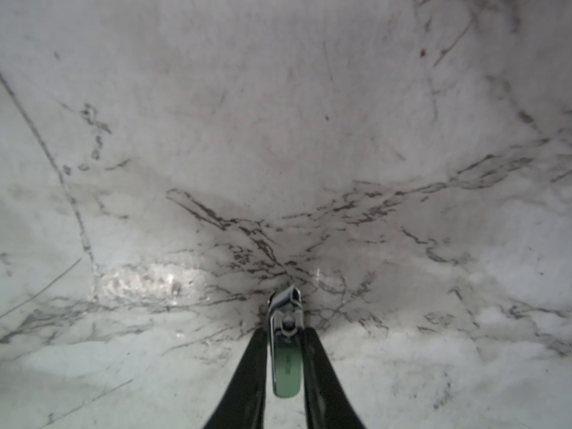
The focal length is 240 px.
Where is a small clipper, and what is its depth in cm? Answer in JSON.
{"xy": [286, 310], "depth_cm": 8.9}
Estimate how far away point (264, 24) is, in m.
0.066
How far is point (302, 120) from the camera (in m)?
0.074
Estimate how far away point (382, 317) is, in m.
0.102
